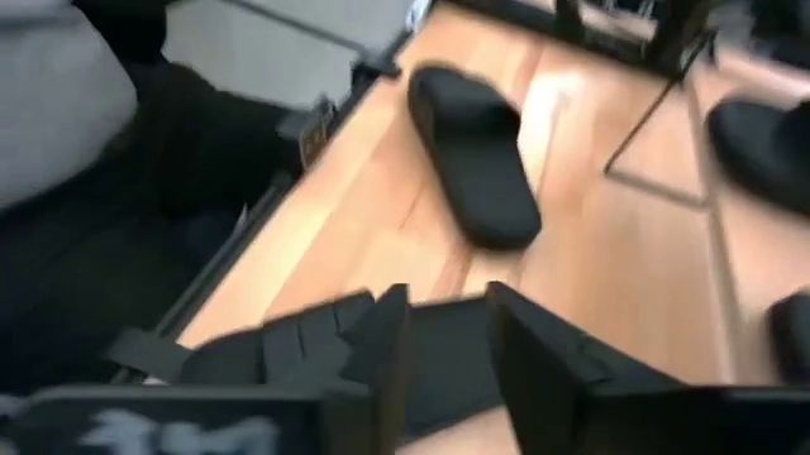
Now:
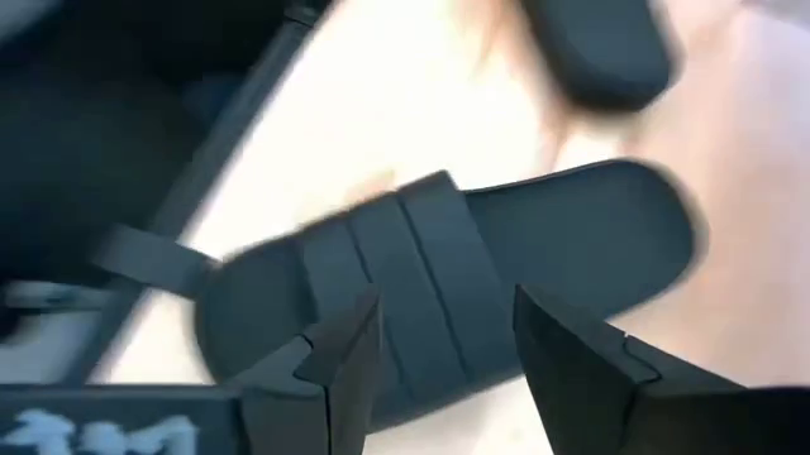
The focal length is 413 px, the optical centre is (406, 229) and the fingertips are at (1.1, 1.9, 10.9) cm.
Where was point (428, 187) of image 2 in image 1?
[353, 299]
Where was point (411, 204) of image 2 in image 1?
[341, 309]
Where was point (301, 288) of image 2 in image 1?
[258, 366]
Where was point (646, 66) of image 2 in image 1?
[521, 221]
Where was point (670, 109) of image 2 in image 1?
[541, 250]
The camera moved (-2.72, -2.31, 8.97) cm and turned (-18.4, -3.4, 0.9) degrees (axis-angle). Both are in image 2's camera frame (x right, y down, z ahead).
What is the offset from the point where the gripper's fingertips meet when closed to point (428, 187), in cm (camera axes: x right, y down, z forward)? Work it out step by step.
Same point in image 1: (353, 299)
Lens distortion: small
With the camera's turn undone = (353, 299) rotated by (18.4, 3.4, -0.9) degrees = (378, 166)
Shift in x = 378 - 428 = -50 px
Pixels from centre = 378 - 406 = -28 px
Depth = (focal length · move right - pixels from centre · move ahead) / shift = (413 · (-2.72) - (-28) · 8.97) / (-50) = (-1123.36 - (-251.16)) / (-50) = -872.2 / (-50) = 17.4 cm
Right of the camera = (x - centre x) · depth / focal length = (428 - 406) · 17.4 / 413 = 0.9 cm
Down from the camera = (y - centre y) · depth / focal length = (187 - 229) · 17.4 / 413 = -1.8 cm
Offset = (right, down, depth) - fingertips = (0.9, -1.8, 17.4) - (1.1, 1.9, 10.9) = (-0.2, -3.7, 6.5) cm
If I closed now, would that point be between the fingertips? no
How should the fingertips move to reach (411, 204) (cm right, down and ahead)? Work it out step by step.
Same point in image 1: (341, 309)
Lens distortion: small
With the camera's turn undone = (341, 309) rotated by (18.4, 3.4, -0.9) degrees = (367, 176)
Shift in x = 367 - 411 = -44 px
Pixels from centre = 367 - 406 = -39 px
Depth = (focal length · move right - pixels from centre · move ahead) / shift = (413 · (-2.72) - (-39) · 8.97) / (-44) = (-1123.36 - (-349.83)) / (-44) = -773.53 / (-44) = 17.6 cm
Right of the camera = (x - centre x) · depth / focal length = (411 - 406) · 17.6 / 413 = 0.2 cm
Down from the camera = (y - centre y) · depth / focal length = (204 - 229) · 17.6 / 413 = -1.1 cm
Offset = (right, down, depth) - fingertips = (0.2, -1.1, 17.6) - (1.1, 1.9, 10.9) = (-0.9, -3.0, 6.7) cm
If I closed now, would that point be between the fingertips? no
